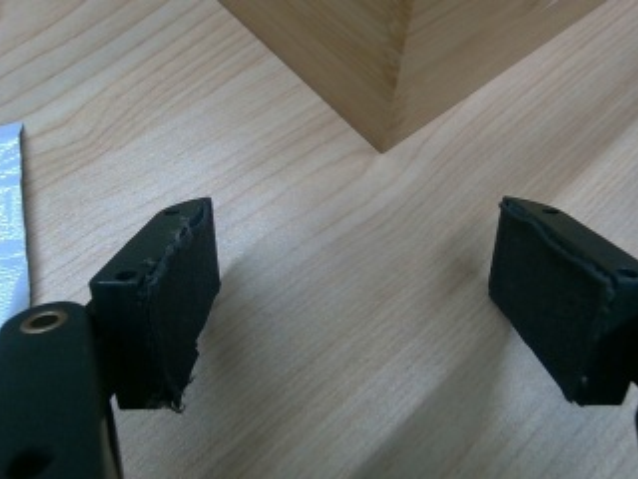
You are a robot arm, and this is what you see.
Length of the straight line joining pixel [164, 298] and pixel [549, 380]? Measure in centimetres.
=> 8.3 centimetres
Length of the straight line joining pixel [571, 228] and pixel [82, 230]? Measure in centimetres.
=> 11.0 centimetres
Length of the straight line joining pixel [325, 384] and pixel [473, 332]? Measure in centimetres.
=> 3.6 centimetres
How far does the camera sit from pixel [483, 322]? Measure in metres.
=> 0.100 metres
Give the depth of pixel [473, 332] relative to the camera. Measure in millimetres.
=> 99 millimetres
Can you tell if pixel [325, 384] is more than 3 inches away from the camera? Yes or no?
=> Yes
